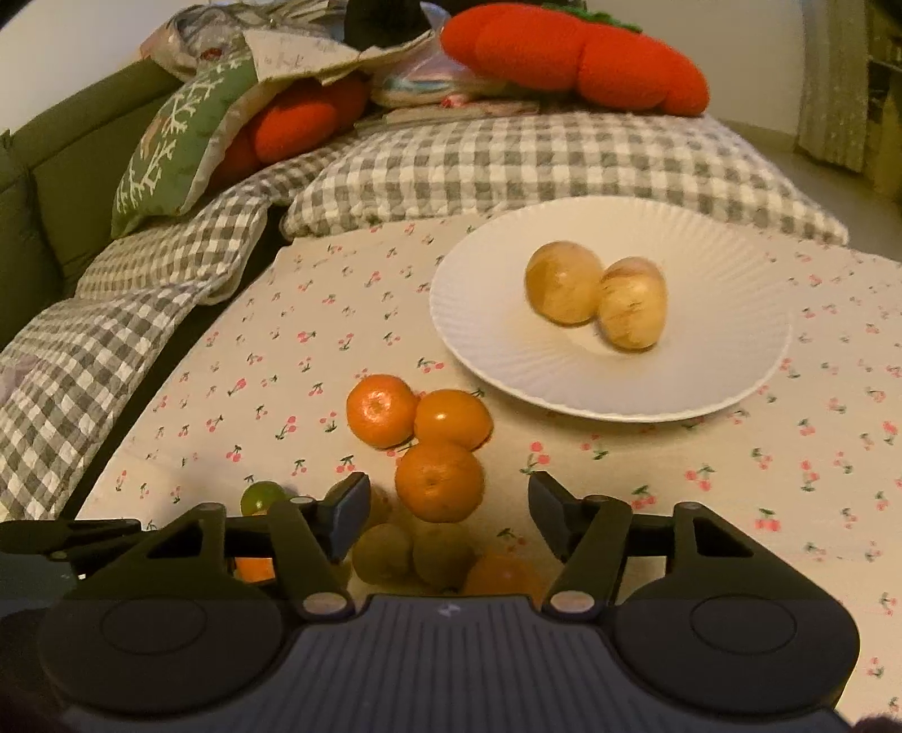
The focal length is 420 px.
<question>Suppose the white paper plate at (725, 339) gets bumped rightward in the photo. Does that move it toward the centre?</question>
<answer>No.</answer>
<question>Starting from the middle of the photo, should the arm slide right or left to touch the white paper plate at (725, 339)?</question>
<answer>Right.</answer>
